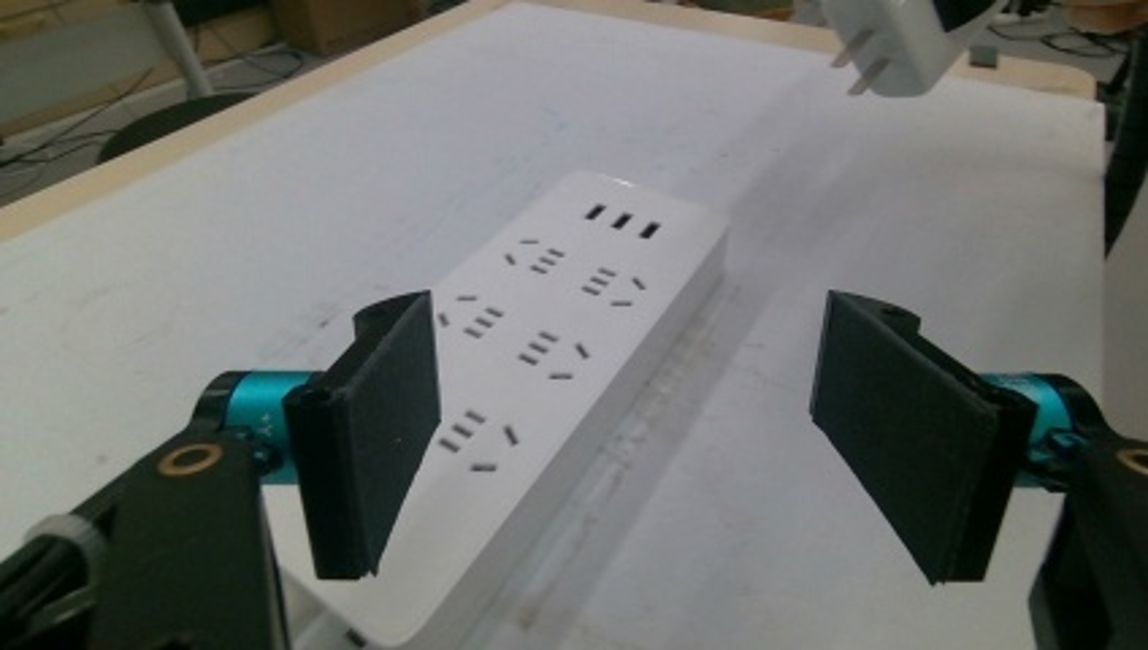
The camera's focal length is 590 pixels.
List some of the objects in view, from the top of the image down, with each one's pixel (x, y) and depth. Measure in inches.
- black chair: [166, 120], 36.9 in
- white power strip: [548, 334], 8.6 in

